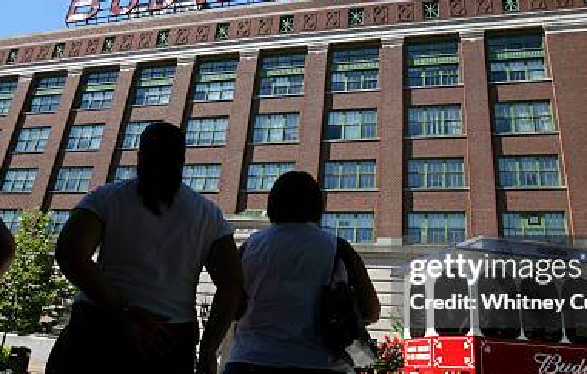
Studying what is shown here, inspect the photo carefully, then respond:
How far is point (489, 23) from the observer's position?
27.7m

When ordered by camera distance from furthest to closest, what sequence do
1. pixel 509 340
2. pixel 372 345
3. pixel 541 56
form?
pixel 541 56, pixel 509 340, pixel 372 345

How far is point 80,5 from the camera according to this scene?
39525 mm

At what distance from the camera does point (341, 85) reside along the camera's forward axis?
96.8 ft

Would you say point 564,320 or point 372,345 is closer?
point 372,345

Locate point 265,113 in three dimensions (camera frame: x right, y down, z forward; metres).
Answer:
(-1.71, -4.63, 30.13)

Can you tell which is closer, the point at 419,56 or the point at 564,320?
the point at 564,320

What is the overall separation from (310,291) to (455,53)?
2870 cm

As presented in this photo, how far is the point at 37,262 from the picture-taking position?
929 inches

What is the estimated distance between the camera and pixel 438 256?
29.5ft

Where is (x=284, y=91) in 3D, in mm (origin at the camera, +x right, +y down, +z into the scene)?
(-562, -6039, 30404)

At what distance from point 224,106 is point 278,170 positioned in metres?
6.29

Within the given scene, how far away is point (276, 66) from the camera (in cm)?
3150

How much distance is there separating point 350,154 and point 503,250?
19218 mm

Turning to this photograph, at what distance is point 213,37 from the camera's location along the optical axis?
33628mm

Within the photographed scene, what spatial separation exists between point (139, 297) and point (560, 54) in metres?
29.2

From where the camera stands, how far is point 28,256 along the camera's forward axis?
928 inches

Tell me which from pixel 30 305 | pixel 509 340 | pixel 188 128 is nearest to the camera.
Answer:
pixel 509 340

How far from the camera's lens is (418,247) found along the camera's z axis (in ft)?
76.9

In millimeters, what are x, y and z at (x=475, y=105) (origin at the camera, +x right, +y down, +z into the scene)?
(9884, -4439, 25866)

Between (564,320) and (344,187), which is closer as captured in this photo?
(564,320)

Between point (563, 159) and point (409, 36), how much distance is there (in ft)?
37.7

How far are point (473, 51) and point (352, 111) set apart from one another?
304 inches
